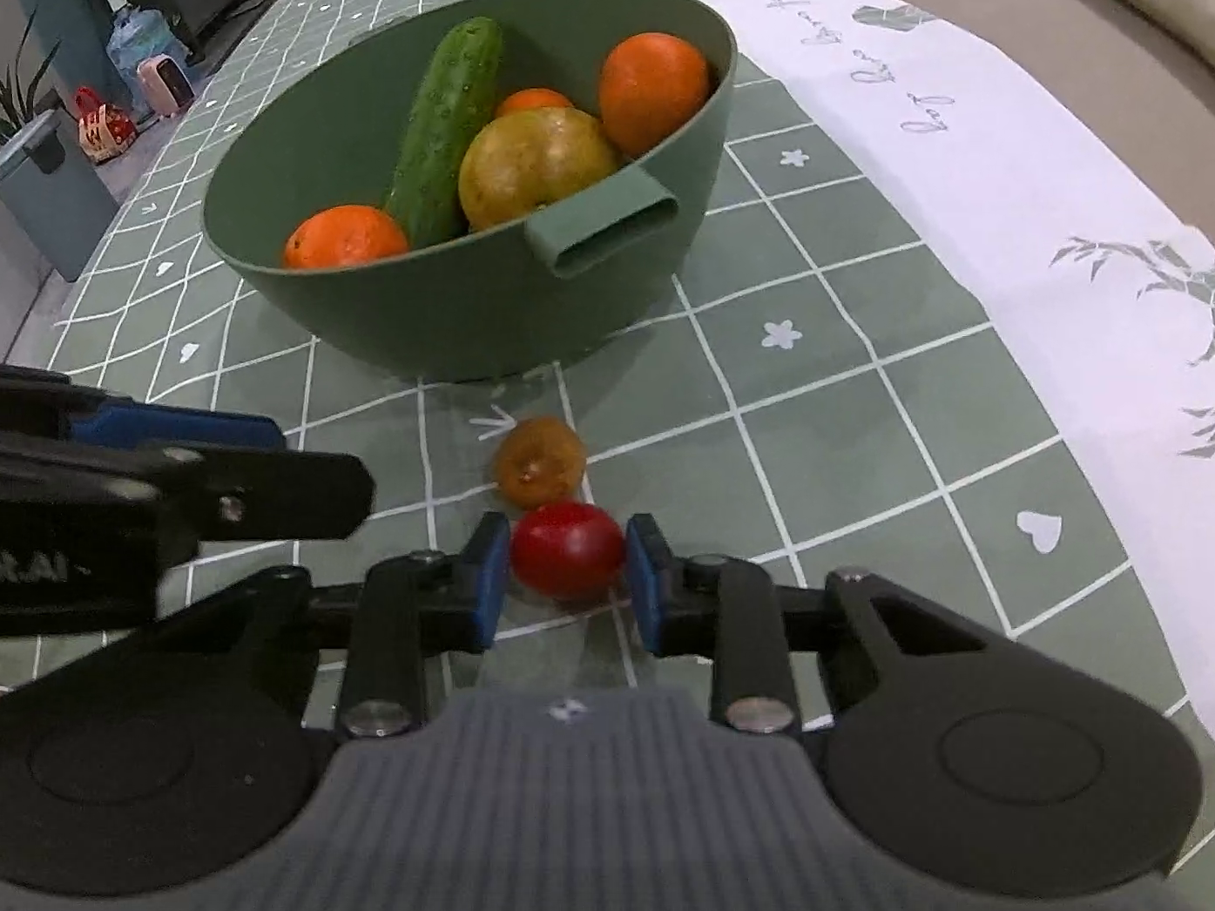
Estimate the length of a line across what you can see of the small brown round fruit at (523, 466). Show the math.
True size ≈ 2.8 cm
Edges: (489, 477), (584, 448)
Size in pixels = √((584 - 489)² + (477 - 448)²) = 99 px
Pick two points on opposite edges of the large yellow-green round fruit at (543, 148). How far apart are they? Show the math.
True size ≈ 5.4 cm
Edges: (458, 187), (599, 123)
Size in pixels = √((599 - 458)² + (187 - 123)²) = 155 px
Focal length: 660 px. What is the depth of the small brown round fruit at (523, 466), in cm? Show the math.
Distance from the camera = focal length · true size / size in pixels = 660 · 2.8 / 99 = 18.7 cm
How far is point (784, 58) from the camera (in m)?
0.329
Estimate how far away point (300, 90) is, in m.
0.255
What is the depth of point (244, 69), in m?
0.577
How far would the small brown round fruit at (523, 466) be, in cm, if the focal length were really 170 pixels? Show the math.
Distance from the camera = focal length · true size / size in pixels = 170 · 2.8 / 99 = 4.8 cm
